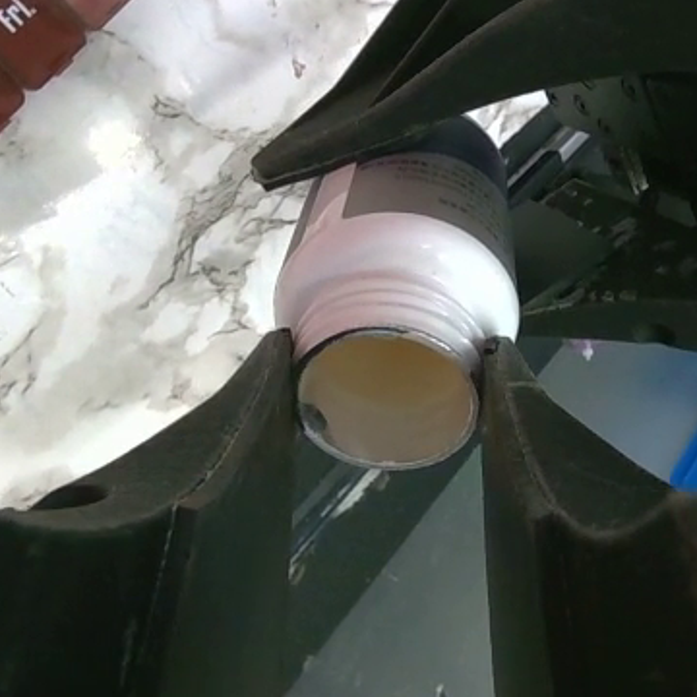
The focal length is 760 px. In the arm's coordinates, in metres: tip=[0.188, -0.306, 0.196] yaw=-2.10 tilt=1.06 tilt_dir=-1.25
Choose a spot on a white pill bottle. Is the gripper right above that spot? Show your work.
White pill bottle: pixel (393, 291)
Spot straight below the gripper: (19, 253)
Gap right in the image ≈ -0.009 m, ignoring height (the point only appears right of the landing spot because of the viewpoint)
Gap up in the image ≈ 0.013 m, ignoring height (the point only appears below the landing spot because of the viewpoint)
Image right, in the arm's axes = (cos(yaw), sin(yaw)) = (cos(-2.10), sin(-2.10)) = (-0.505, -0.863)
Image up, in the arm's axes = (-sin(yaw), cos(yaw)) = (0.863, -0.505)
Move = gap right * image right + gap up * image up = -0.009 * (-0.505, -0.863) + 0.013 * (0.863, -0.505) = (0.016, 0.001) m
Target = tip + move = (0.188, -0.306) + (0.016, 0.001) = (0.204, -0.305) m
Length of the move = sqrt(0.016^2 + 0.001^2) = 0.016 m
Lined up (within 0.02 m)? 0.016 < 0.02, so yes
